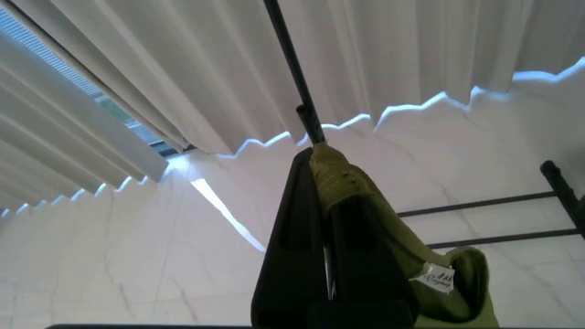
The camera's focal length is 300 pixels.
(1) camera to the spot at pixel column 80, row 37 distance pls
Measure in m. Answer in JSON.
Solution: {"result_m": 1.23}
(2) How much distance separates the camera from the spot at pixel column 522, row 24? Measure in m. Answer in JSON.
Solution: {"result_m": 1.10}
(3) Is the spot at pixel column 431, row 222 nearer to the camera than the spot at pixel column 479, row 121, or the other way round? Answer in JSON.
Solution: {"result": "spot at pixel column 431, row 222"}
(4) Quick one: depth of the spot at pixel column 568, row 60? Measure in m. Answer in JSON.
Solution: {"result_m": 1.26}
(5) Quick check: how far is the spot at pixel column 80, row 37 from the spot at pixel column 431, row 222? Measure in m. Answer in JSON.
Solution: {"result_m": 1.63}
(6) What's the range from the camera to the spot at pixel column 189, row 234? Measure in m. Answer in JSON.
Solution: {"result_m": 1.53}
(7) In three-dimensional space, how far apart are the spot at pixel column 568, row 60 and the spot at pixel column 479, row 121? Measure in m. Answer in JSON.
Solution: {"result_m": 0.42}
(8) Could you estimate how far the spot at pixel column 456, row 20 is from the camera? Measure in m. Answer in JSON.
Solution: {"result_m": 1.13}
